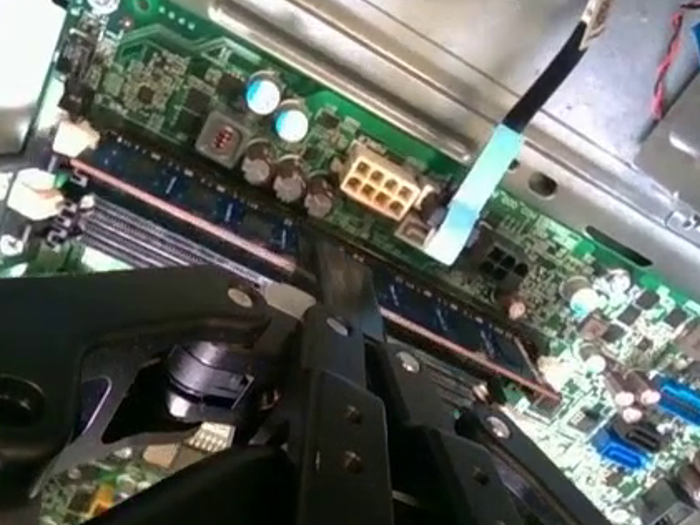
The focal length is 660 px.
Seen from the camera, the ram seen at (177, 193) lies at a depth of 156 millimetres.
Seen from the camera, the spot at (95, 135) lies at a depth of 150 millimetres.
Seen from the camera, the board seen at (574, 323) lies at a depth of 198 millimetres.
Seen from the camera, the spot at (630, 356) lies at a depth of 206 millimetres.
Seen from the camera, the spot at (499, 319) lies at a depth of 191 millimetres.
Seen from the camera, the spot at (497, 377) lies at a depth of 192 millimetres.
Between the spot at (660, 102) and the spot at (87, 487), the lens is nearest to the spot at (660, 102).
